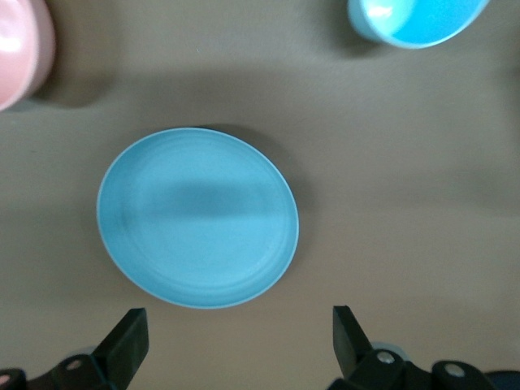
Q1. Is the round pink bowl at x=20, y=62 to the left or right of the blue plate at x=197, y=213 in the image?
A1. left

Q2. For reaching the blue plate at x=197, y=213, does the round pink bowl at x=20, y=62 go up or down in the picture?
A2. down

